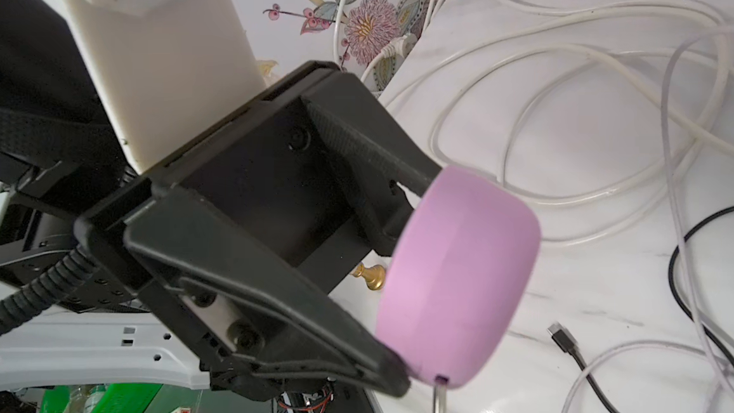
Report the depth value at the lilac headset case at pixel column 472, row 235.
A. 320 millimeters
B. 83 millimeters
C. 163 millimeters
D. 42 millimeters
B. 83 millimeters
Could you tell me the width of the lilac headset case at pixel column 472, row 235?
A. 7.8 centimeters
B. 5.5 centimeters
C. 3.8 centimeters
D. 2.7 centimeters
D. 2.7 centimeters
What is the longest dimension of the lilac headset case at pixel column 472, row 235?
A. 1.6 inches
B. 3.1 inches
A. 1.6 inches
